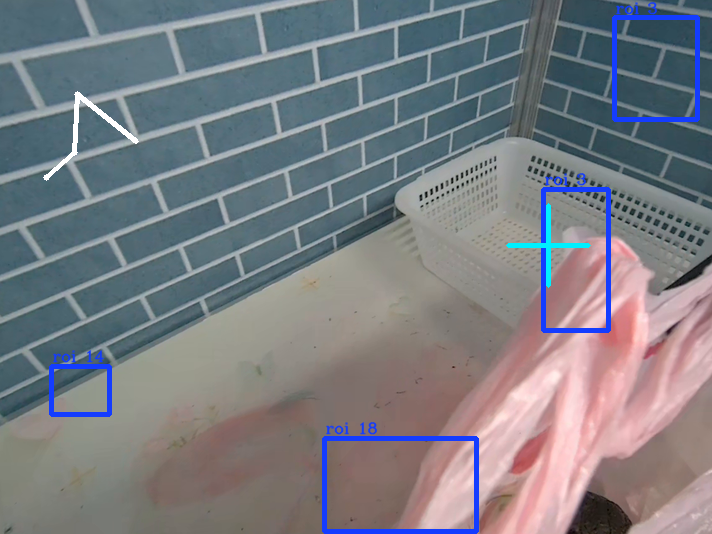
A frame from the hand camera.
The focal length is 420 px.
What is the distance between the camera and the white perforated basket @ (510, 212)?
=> Approx. 69.3 centimetres.
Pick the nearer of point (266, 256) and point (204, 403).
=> Point (204, 403).
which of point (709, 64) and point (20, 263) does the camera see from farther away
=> Point (709, 64).
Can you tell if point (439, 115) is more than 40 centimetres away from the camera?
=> Yep.
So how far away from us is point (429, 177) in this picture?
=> Approx. 58.6 centimetres.
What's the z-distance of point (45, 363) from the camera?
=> Approx. 51.1 centimetres.
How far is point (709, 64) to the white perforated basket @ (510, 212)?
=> Approx. 31.3 centimetres.
